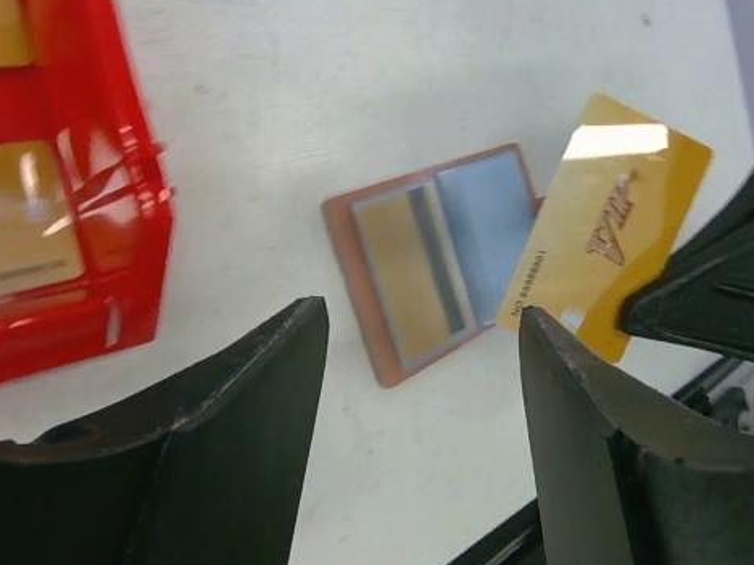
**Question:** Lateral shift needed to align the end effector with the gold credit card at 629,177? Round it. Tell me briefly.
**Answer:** I'd say 7 cm right.

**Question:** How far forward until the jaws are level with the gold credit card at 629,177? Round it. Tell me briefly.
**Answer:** Roughly 7 cm.

